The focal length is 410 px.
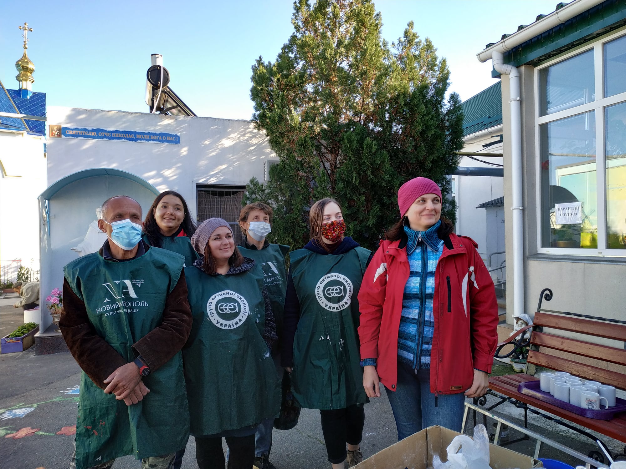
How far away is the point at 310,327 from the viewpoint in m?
2.57

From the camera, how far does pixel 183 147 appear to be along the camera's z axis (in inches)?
306

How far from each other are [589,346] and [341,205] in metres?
3.52

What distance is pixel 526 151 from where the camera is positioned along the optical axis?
533 centimetres

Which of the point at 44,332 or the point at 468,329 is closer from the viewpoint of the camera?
the point at 468,329

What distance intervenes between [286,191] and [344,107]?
155 cm

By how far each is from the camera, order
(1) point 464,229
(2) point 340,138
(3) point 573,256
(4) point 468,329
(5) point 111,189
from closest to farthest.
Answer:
(4) point 468,329, (3) point 573,256, (2) point 340,138, (5) point 111,189, (1) point 464,229

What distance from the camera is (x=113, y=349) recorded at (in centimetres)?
205

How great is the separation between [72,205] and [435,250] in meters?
7.18

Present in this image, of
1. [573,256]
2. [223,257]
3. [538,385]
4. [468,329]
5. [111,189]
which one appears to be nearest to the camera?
[468,329]

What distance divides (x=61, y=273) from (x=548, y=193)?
25.9ft

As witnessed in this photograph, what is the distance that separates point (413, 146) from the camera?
5945 millimetres

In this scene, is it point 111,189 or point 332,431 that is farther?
point 111,189

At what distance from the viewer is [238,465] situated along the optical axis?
7.69 feet

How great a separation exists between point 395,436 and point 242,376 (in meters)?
1.97

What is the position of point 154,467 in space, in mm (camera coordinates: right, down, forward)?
(-809, 1190, 2105)

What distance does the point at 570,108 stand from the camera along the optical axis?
4906mm

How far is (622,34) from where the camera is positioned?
14.1 feet

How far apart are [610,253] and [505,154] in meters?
1.78

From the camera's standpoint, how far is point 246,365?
2318mm

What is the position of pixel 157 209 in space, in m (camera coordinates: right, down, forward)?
(-1.15, -0.19, 3.06)

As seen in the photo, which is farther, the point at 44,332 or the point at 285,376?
the point at 44,332

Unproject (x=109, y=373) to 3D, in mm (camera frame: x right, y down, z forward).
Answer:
(-978, 669, 1981)
